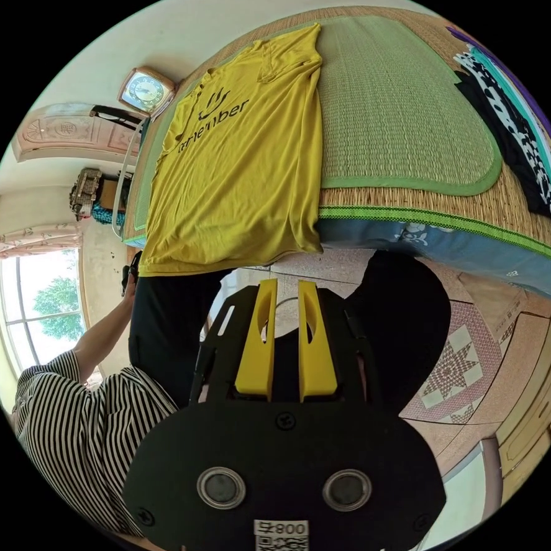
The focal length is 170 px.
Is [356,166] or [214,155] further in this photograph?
[214,155]

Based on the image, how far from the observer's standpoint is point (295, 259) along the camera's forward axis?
32.79 inches

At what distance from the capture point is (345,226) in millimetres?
210

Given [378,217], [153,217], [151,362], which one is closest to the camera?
[378,217]

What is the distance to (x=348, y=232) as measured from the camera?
0.23 metres

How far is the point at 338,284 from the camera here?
2.348ft

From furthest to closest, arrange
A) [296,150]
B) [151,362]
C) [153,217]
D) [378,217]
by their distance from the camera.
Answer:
[153,217] → [151,362] → [296,150] → [378,217]

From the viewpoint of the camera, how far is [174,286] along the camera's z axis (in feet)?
1.24

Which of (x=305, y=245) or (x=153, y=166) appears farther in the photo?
(x=153, y=166)

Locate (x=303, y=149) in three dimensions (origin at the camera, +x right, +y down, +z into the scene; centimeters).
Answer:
(3.5, -16.9, 19.8)

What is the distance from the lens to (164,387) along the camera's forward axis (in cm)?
24.1

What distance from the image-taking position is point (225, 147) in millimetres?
301

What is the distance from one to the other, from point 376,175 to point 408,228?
0.07 m

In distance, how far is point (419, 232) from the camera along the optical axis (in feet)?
0.52

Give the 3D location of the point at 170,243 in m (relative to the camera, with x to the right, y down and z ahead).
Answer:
(-0.265, -0.082, 0.393)

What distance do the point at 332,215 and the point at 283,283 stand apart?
0.71 m

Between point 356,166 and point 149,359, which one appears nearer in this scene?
point 356,166

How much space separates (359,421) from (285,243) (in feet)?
0.80

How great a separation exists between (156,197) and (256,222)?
49.5 cm

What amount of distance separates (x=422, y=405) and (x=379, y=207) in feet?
2.98

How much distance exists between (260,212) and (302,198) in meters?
0.07

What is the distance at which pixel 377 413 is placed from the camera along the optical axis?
0.131ft

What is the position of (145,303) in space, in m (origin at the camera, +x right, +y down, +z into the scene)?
(-0.303, 0.060, 0.337)
